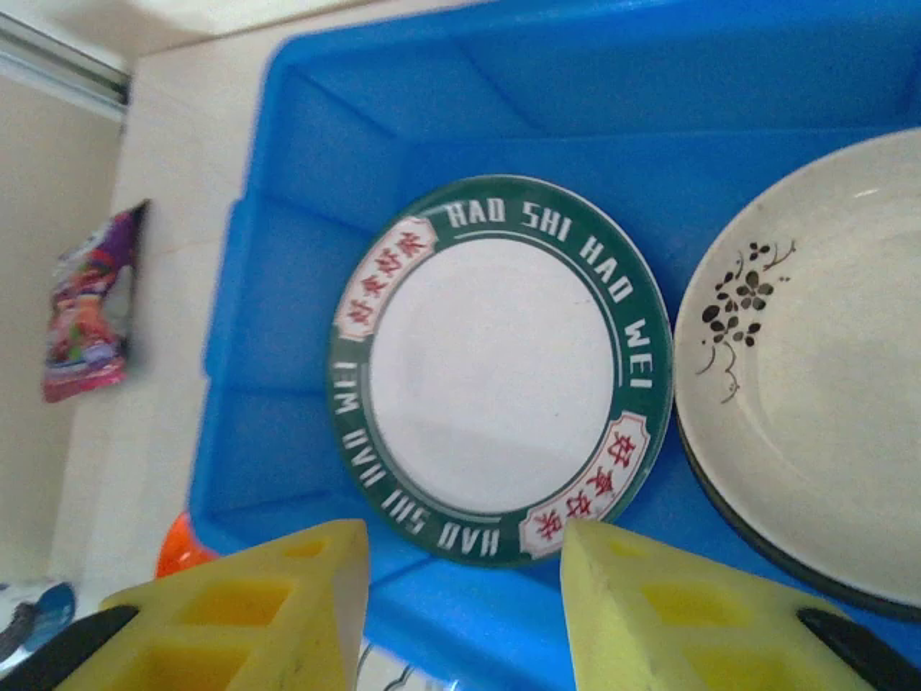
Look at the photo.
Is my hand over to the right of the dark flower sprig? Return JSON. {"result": false}
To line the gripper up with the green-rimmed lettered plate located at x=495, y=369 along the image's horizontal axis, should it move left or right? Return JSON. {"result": "right"}
